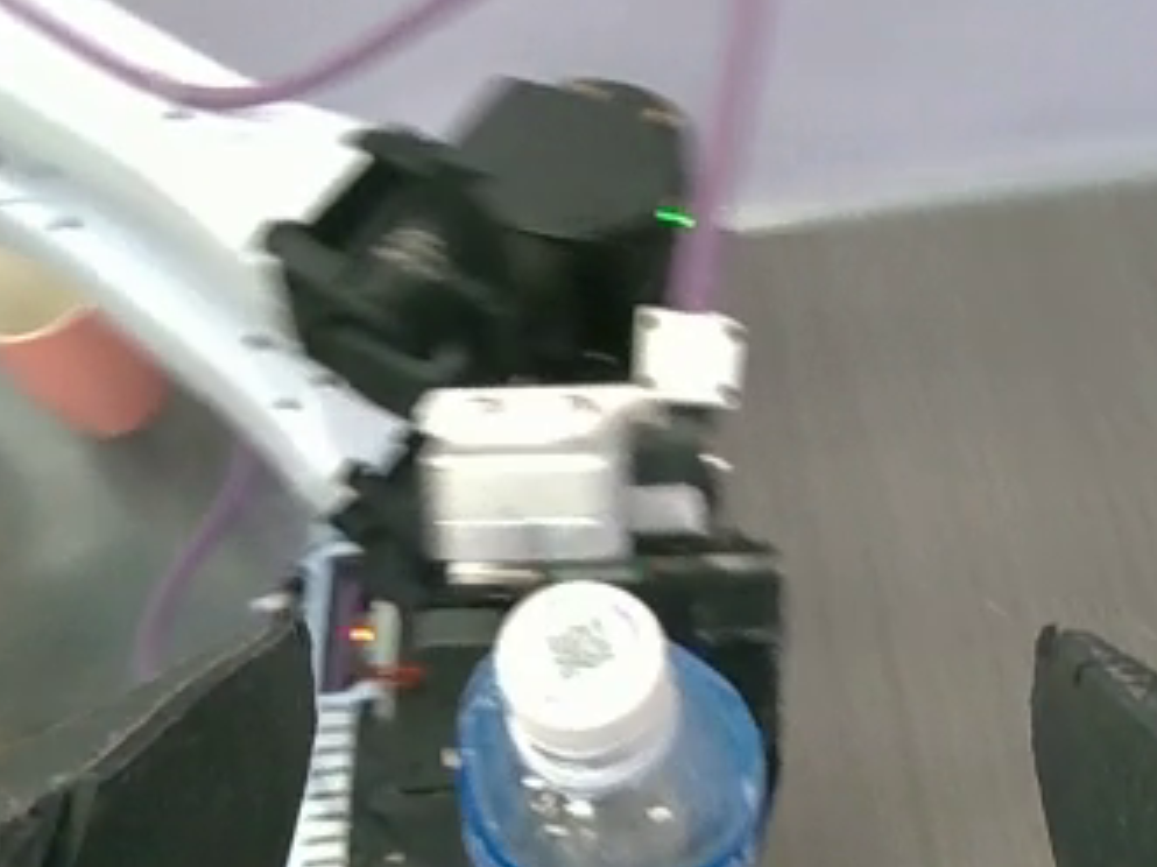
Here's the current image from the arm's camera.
Question: Should the camera swing left or right to carry the pink cup away from the centre of the view?
a: right
b: left
Answer: a

Question: To reach the pink cup starting at the white cap at (581,658), which would be the wrong way to move in the image, left or right?
a: left
b: right
Answer: b

Question: In 'the pink cup is ___ the camera than the white cap at (581,658)', which phrase, farther from or closer to, would make the sentence right?
a: farther from
b: closer to
Answer: a

Question: A laser rangefinder at the camera fires one pulse that strikes both the pink cup and the white cap at (581,658). Does the reflection off the pink cup come back earlier?
a: no
b: yes
Answer: a

